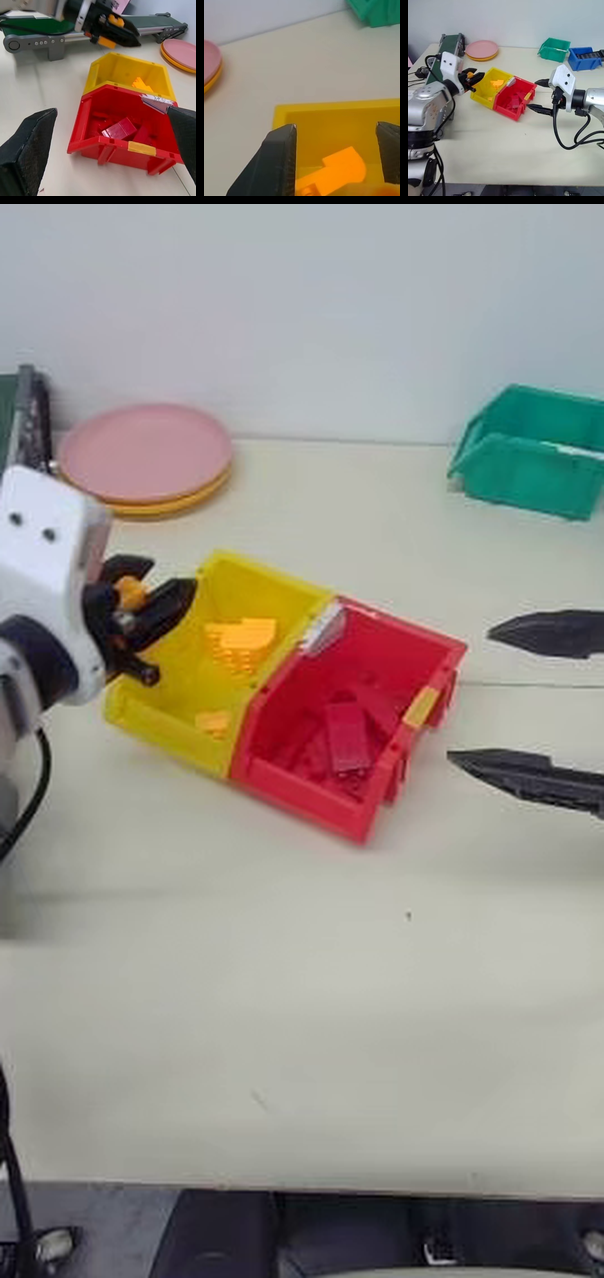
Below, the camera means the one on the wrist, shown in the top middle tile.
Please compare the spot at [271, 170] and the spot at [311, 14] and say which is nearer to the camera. spot at [271, 170]
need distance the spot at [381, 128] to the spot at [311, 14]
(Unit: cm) 51.6
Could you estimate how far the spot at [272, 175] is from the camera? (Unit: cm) 6.8
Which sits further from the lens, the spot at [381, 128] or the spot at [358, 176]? spot at [358, 176]
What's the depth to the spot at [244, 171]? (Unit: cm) 7.1
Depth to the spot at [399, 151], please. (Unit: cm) 7.9
